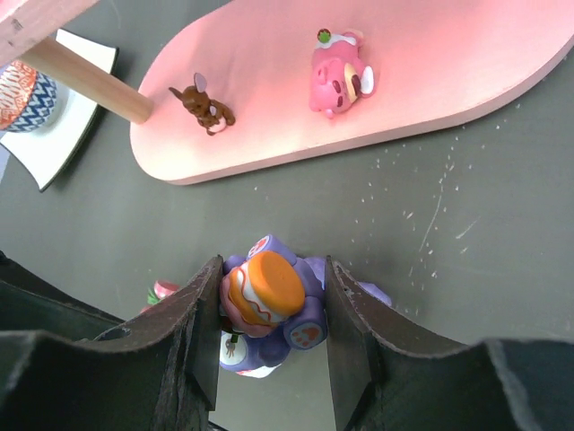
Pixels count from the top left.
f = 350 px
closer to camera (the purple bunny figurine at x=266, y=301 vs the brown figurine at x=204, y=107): The purple bunny figurine.
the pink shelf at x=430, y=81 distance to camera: 21.9 centimeters.
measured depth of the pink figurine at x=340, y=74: 21.7 centimeters.
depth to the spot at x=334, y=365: 12.4 centimeters.
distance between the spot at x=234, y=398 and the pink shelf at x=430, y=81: 26.4 centimeters.
